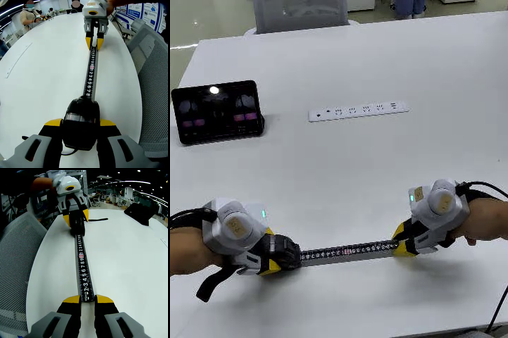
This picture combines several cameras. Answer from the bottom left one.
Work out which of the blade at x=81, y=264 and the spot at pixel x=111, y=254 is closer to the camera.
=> the blade at x=81, y=264
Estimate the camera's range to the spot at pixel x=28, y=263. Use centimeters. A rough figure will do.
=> 21 cm
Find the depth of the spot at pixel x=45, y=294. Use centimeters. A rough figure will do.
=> 13 cm
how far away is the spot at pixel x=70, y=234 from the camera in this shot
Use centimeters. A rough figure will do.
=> 27 cm
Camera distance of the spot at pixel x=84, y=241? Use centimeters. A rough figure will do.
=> 23 cm
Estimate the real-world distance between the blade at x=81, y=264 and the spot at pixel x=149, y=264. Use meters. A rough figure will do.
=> 0.19 m
